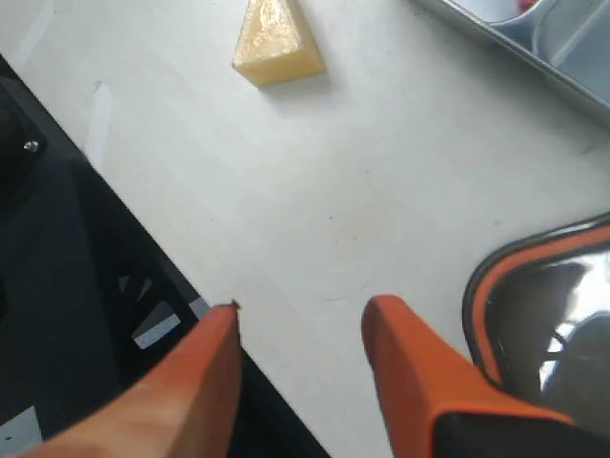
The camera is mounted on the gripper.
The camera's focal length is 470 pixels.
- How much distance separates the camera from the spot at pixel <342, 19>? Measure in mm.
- Depth: 302 millimetres.
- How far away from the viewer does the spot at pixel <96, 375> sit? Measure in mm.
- Approximately 380 millimetres.
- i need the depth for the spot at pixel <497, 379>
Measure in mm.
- That's 239 millimetres.
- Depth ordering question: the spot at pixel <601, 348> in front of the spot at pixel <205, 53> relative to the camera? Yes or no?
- Yes
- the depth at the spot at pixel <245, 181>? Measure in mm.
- It's roughly 319 millimetres from the lens.
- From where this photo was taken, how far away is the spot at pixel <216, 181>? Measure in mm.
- 328 millimetres or so.
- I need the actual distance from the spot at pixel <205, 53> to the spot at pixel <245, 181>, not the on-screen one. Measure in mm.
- About 101 millimetres.
